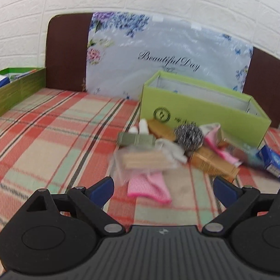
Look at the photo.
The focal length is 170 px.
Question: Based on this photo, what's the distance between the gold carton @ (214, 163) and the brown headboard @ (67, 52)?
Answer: approx. 51.4 cm

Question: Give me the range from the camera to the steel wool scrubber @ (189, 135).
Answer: approx. 27.0 cm

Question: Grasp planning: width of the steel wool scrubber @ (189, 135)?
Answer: approx. 4.7 cm

